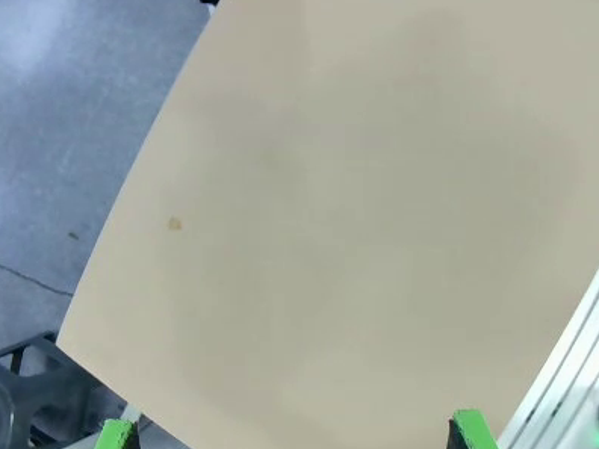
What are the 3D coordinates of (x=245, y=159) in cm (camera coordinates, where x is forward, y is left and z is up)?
(70.3, 6.9, 8.4)

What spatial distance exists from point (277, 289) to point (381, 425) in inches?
8.40

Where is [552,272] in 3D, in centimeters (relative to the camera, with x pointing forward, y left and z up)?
(59.5, -29.7, -5.2)

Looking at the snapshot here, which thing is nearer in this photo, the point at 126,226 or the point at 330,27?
the point at 330,27

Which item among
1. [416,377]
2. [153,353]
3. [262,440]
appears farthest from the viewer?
[153,353]

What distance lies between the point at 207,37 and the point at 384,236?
36.8 centimetres

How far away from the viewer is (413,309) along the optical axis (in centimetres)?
63.5

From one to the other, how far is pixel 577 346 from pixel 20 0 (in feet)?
7.58

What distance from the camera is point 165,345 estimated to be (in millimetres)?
717

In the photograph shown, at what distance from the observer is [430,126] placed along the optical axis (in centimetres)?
64.4

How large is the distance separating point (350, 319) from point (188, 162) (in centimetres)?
29.8

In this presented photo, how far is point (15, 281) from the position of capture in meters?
1.87

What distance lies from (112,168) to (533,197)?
4.871 ft

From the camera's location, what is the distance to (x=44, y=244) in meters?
1.84

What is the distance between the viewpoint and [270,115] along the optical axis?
2.293 feet

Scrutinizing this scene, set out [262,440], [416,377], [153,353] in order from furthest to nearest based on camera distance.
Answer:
[153,353] > [262,440] > [416,377]

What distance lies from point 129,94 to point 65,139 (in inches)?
11.78

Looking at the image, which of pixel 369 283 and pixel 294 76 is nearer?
pixel 369 283

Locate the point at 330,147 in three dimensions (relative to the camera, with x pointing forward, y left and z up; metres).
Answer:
(0.675, -0.038, 0.096)

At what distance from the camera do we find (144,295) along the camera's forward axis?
730mm

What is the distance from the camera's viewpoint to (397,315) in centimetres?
64.0

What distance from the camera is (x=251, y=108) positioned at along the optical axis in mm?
706
